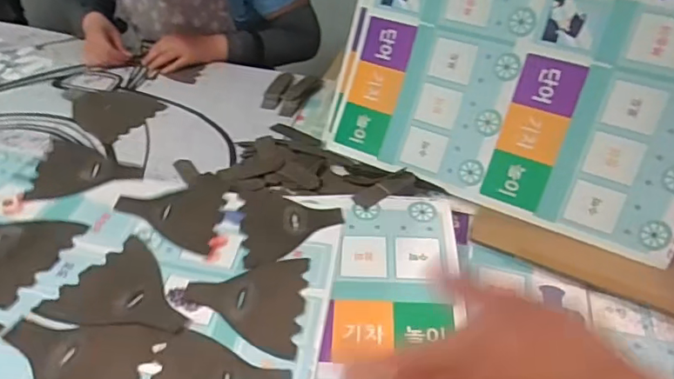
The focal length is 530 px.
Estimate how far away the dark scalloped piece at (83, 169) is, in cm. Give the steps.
Endpoints: (23, 198), (143, 169)
Actual size: about 18.0 cm
Apparent size = sqrt((143 - 23)^2 + (198 - 169)^2) = 123 px
Distance from the camera = focal length * actual size / apparent size = 530 * 18.0 / 123 = 77.6 cm
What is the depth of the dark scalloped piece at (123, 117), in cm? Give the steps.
Endpoints: (72, 106), (167, 107)
Actual size: about 17.5 cm
Apparent size = sqrt((167 - 72)^2 + (107 - 106)^2) = 95 px
Distance from the camera = focal length * actual size / apparent size = 530 * 17.5 / 95 = 97.6 cm
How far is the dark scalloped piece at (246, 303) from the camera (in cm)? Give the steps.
Endpoints: (185, 299), (305, 300)
Actual size: about 14.6 cm
Apparent size = sqrt((305 - 185)^2 + (300 - 299)^2) = 120 px
Distance from the camera = focal length * actual size / apparent size = 530 * 14.6 / 120 = 64.5 cm
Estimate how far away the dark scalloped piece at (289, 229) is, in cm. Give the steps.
Endpoints: (240, 223), (343, 223)
Actual size: about 14.6 cm
Apparent size = 343 - 240 = 103 px
Distance from the camera = focal length * actual size / apparent size = 530 * 14.6 / 103 = 75.1 cm
